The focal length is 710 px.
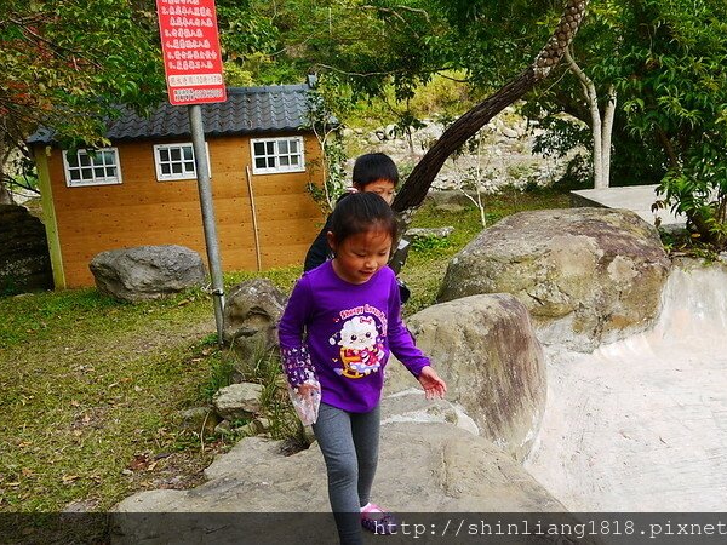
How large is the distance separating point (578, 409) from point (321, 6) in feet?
39.9

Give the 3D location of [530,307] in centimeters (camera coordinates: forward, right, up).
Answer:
(614, 145, -30)

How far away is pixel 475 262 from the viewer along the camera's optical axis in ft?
21.0

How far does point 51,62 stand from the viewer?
6740 mm

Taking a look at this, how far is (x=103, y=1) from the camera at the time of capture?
6.82 m

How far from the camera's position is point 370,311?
283 cm

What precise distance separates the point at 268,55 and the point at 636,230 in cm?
1106

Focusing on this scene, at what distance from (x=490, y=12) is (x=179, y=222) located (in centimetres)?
594

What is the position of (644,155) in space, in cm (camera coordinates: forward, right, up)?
(1399, 559, 233)

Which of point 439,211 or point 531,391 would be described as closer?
point 531,391

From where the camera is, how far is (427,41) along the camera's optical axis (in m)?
10.6

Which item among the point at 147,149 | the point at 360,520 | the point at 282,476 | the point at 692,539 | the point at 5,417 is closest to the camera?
the point at 360,520

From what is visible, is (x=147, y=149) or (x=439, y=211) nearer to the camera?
(x=147, y=149)

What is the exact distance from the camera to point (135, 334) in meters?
8.61

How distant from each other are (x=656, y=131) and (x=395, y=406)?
473 centimetres

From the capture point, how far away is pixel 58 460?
17.4 feet

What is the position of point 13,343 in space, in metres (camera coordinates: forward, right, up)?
(8.85, -4.24, -0.86)

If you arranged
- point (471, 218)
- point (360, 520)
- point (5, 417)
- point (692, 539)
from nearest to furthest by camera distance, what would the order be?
point (360, 520) < point (692, 539) < point (5, 417) < point (471, 218)

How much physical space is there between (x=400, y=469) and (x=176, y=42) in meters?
4.57

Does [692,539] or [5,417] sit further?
[5,417]

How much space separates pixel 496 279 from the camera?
6.22 metres

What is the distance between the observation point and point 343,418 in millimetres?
2829

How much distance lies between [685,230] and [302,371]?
5.91 m
